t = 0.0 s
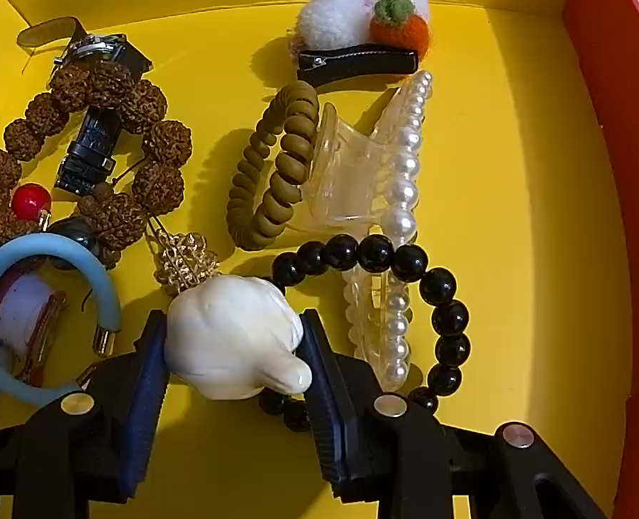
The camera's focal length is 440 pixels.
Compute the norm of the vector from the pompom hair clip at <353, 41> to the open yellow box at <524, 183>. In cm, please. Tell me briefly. About 8.2 cm, straight-line.
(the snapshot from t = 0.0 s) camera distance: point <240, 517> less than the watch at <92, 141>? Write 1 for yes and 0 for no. 1
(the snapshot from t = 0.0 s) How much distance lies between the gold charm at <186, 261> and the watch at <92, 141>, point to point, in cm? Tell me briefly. Best guess: 6.7 cm.
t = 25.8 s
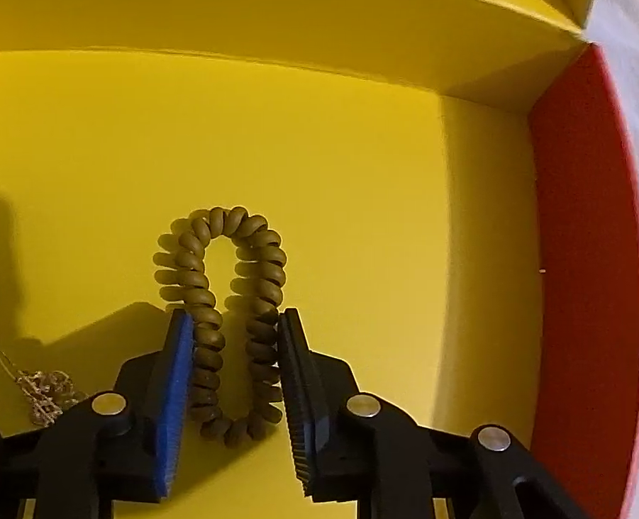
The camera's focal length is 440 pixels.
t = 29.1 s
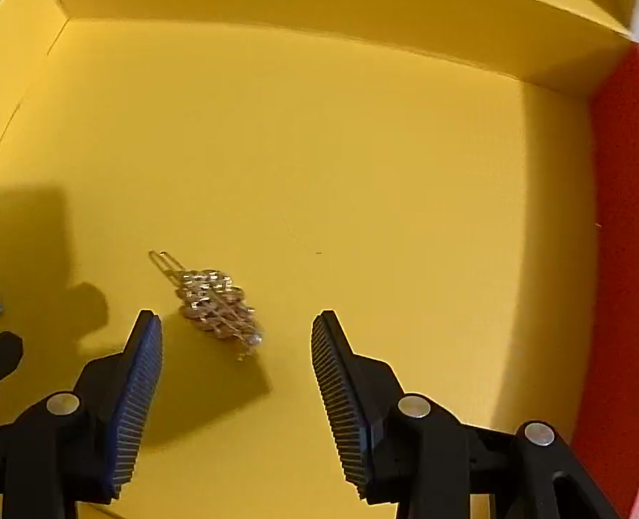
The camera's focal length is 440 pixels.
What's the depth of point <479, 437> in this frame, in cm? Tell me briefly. The depth is 8.0 cm.
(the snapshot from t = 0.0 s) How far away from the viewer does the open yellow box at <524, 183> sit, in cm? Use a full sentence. The camera is 15.0 cm from the open yellow box at <524, 183>.
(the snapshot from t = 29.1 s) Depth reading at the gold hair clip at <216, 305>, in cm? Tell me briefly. Around 16.4 cm.
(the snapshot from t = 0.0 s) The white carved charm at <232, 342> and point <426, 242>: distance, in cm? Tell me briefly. Roughly 7.8 cm in a straight line.
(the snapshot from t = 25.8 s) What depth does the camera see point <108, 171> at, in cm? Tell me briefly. Point <108, 171> sits about 14.2 cm away.
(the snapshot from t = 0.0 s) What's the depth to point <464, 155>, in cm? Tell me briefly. The camera is 15.6 cm from point <464, 155>.
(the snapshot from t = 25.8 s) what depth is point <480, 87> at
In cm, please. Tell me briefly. About 16.3 cm from the camera.
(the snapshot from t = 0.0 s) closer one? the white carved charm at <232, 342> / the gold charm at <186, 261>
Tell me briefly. the white carved charm
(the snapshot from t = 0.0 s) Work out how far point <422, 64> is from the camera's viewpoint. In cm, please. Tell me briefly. About 17.2 cm.
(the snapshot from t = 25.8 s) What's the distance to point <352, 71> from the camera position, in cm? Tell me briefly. It's 16.3 cm away.
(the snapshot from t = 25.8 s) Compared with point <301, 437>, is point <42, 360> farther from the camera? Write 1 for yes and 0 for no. 1
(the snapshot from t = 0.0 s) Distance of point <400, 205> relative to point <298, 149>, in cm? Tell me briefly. Somewhere around 3.2 cm.
